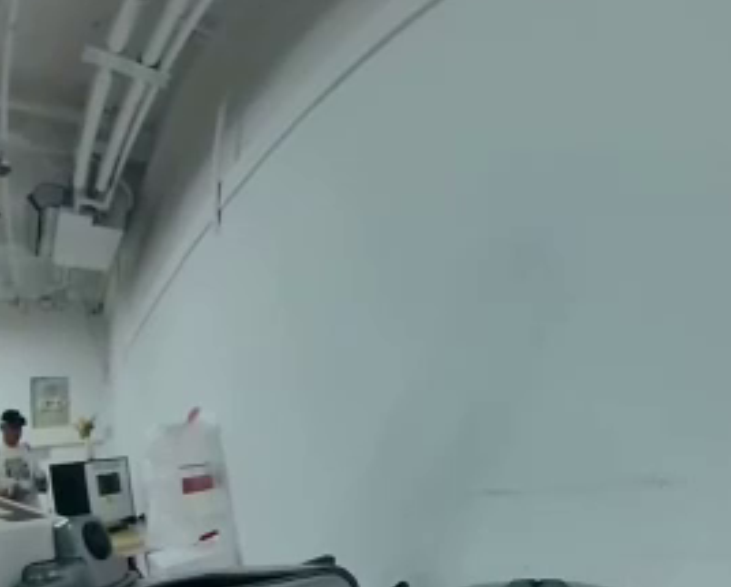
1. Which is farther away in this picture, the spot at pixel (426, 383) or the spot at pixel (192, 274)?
the spot at pixel (192, 274)
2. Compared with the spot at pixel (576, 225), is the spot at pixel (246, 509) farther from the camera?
yes
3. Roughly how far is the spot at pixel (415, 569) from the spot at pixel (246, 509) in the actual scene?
35.7 in
